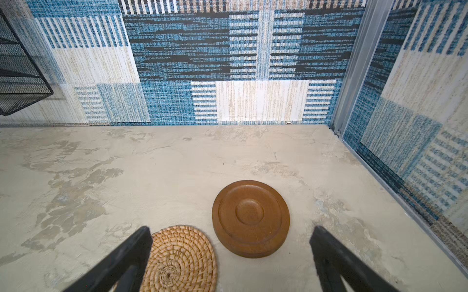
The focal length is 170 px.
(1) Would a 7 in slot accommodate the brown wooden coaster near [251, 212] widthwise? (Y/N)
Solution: Y.
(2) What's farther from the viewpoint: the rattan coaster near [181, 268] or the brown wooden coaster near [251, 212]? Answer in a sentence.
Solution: Of the rattan coaster near [181, 268] and the brown wooden coaster near [251, 212], the more remote from the camera is the brown wooden coaster.
